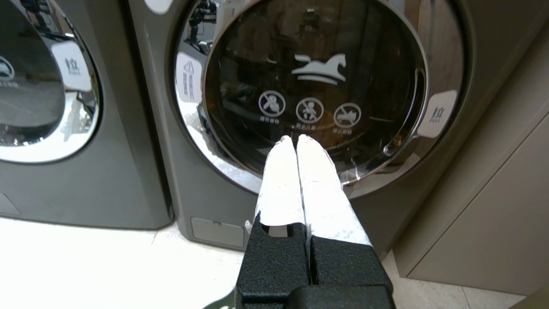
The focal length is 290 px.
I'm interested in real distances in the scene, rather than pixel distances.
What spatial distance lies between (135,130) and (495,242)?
960 mm

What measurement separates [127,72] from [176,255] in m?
0.57

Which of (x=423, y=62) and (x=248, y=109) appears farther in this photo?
(x=248, y=109)

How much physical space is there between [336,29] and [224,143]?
31.9cm

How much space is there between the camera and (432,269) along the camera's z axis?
2.898 ft

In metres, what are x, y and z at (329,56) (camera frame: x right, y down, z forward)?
(0.095, -0.170, 0.510)

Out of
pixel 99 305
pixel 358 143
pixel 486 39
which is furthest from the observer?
pixel 99 305

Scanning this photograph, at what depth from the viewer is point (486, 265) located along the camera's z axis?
0.84m

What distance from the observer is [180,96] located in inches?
22.77

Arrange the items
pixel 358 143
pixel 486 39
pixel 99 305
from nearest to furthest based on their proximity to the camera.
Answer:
pixel 486 39
pixel 358 143
pixel 99 305

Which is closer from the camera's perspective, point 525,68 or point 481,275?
point 525,68

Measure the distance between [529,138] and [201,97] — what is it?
2.100ft

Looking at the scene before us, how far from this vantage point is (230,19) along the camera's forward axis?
47.7cm

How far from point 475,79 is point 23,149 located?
99.9 centimetres

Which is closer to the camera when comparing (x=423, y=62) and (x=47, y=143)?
(x=423, y=62)

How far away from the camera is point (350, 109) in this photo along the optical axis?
572mm

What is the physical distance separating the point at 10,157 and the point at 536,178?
1227 mm

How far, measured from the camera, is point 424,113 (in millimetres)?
554

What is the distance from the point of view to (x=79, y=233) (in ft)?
3.06

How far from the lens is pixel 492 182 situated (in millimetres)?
646

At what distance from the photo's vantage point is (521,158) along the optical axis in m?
0.59

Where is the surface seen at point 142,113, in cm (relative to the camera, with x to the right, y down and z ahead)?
(-31.0, -9.6, 68.1)

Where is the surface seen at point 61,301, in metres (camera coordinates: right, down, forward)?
(-0.585, 0.404, 0.786)
